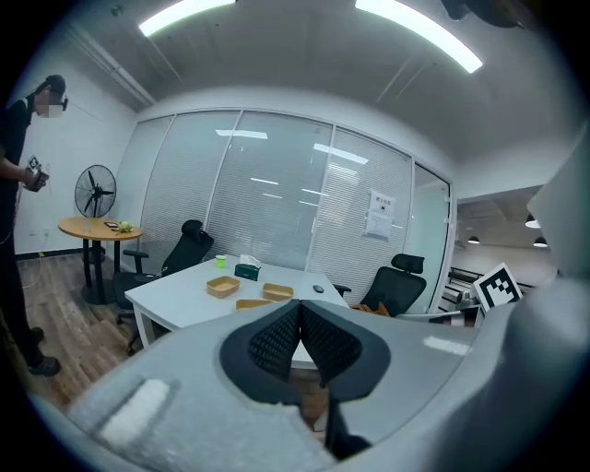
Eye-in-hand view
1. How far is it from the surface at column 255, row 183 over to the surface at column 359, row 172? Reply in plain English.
Roughly 3.5 ft.
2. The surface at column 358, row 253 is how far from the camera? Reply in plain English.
Depth: 4.4 ft.
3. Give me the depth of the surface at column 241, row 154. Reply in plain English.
Estimated at 4.2 ft.
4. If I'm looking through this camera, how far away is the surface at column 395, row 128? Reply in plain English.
The depth is 4.5 ft.
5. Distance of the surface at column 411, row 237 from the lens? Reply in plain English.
Looks like 4.6 ft.
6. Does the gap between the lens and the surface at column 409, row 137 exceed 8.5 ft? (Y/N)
N
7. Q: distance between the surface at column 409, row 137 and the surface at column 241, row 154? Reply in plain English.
The distance is about 7.2 ft.
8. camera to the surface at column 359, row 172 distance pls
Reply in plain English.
Roughly 4.4 ft.
